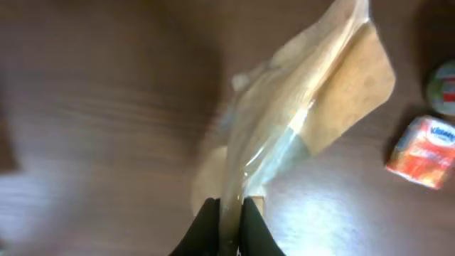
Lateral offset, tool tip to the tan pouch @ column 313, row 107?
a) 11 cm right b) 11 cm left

a)

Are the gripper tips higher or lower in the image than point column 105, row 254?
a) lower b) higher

b)

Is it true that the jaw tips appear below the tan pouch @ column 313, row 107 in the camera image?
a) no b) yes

b)

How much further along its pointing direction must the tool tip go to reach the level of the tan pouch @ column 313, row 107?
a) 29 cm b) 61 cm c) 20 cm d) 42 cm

c)

